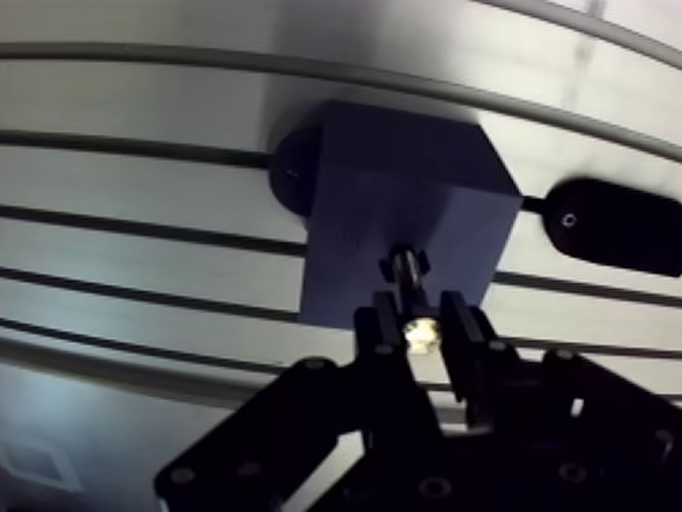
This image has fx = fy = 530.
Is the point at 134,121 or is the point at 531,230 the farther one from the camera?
I'd go with the point at 531,230.

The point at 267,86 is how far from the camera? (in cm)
It's roughly 22.9cm from the lens.

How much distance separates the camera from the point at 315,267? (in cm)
20.2cm, roughly.

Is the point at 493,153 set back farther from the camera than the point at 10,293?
no

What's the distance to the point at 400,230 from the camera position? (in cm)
19.2cm, roughly.

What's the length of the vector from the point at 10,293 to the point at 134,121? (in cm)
Somewhere around 16.9cm.

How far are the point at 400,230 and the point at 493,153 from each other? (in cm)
Straight line: 5.8cm.

